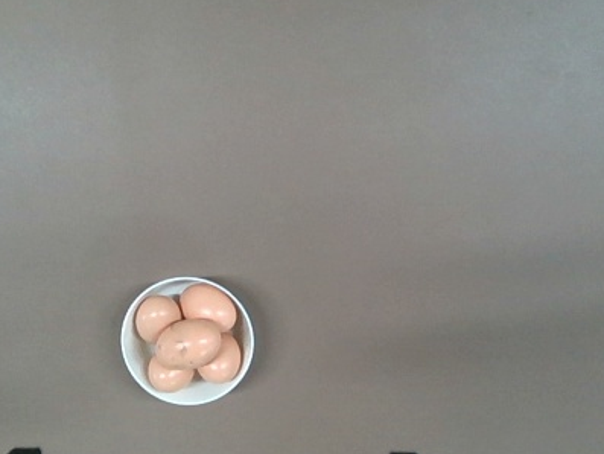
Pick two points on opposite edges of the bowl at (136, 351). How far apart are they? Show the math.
Real size ≈ 11.8 cm
Edge pixels: (120, 341), (253, 341)
Size in the image = 253 - 120 = 133 px
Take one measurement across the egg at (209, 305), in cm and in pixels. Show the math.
Real size ≈ 5.2 cm
Edge pixels: (181, 295), (236, 316)
Size in the image = √((236 - 181)² + (316 - 295)²) = 59 px
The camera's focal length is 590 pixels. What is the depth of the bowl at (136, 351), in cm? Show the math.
Distance = focal length · real size / size in the image = 590 · 11.8 / 133 = 52.3 cm
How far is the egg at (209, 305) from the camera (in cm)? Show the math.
Distance = focal length · real size / size in the image = 590 · 5.2 / 59 = 52.0 cm
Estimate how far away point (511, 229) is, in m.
0.550
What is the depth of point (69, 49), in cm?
52.6
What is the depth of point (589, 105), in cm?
53.3
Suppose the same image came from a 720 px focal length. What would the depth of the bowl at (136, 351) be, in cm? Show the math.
Distance = focal length · real size / size in the image = 720 · 11.8 / 133 = 63.9 cm
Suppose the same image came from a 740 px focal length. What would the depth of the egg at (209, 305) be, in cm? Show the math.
Distance = focal length · real size / size in the image = 740 · 5.2 / 59 = 65.2 cm
